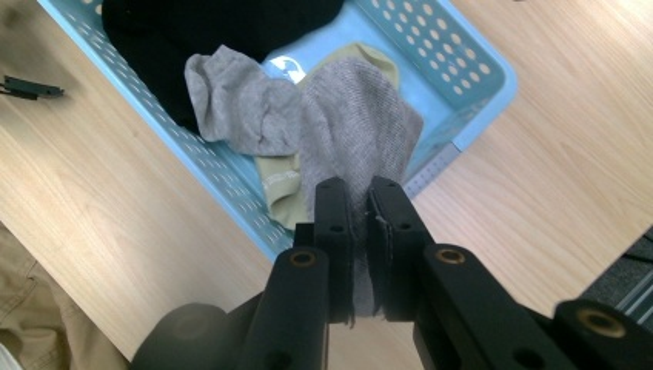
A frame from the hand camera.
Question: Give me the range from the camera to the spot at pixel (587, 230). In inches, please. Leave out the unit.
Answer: 12.0

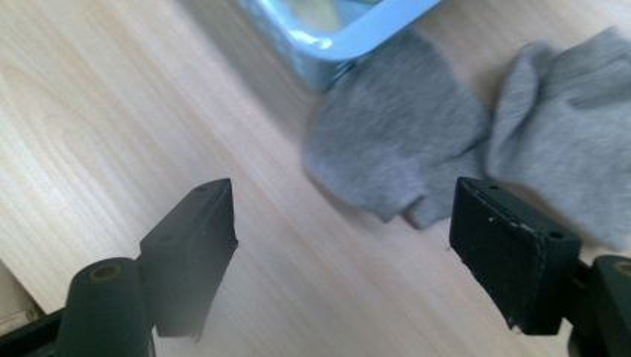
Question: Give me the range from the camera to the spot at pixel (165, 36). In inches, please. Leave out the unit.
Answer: 7.2

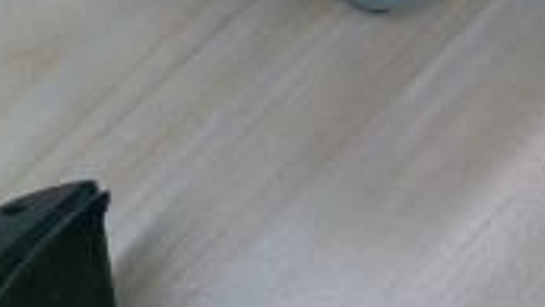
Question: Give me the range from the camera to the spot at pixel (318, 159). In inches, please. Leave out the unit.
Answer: 4.5

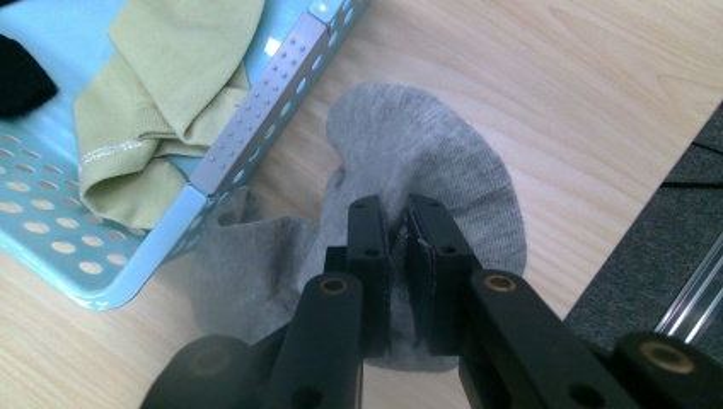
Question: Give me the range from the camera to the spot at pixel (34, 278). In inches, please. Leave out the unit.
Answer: 9.3

